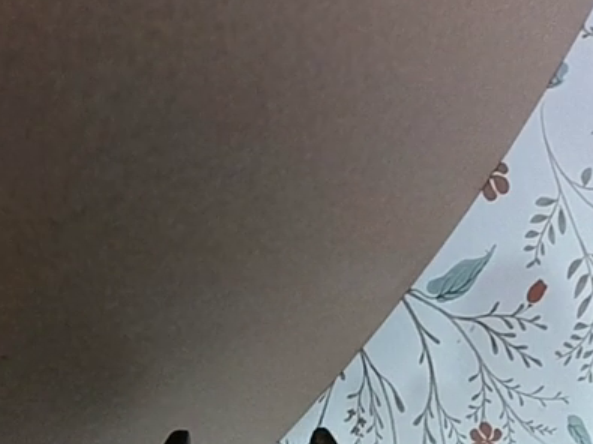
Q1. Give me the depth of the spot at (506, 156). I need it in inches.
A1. about 7.6in

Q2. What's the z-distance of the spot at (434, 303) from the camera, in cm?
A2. about 20.3cm

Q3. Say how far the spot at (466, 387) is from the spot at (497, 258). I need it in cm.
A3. about 5.3cm

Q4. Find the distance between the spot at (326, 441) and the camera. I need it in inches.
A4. about 3.5in

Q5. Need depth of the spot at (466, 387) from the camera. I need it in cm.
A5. about 19.4cm

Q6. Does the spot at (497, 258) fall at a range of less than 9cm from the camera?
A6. no

